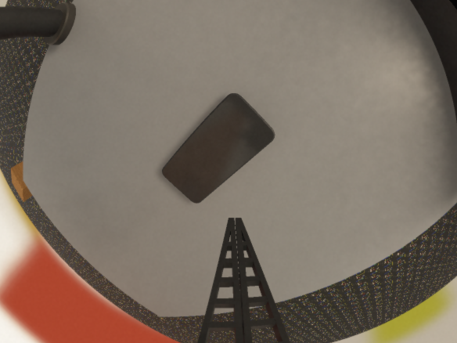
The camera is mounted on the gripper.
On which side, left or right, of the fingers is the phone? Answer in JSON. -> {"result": "left"}
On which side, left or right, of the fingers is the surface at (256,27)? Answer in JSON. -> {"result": "right"}
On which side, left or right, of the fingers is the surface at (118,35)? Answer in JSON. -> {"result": "left"}
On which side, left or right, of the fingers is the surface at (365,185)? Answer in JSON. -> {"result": "right"}
